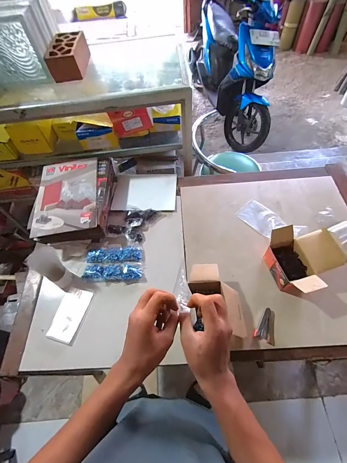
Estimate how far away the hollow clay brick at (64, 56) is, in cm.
86.4
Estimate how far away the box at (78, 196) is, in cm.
88.1
